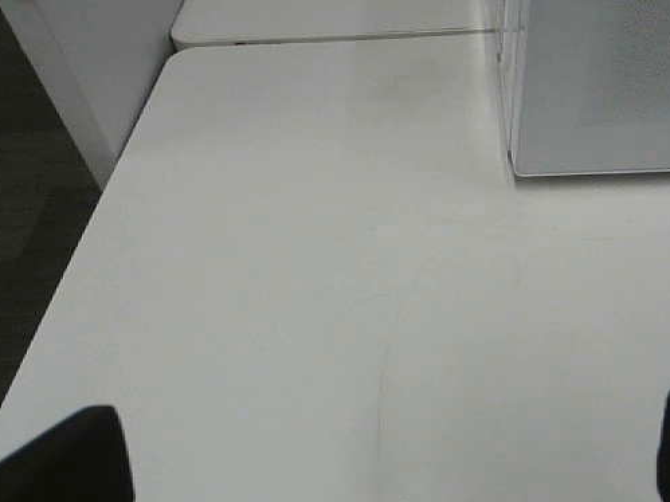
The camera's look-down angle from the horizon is 45°.
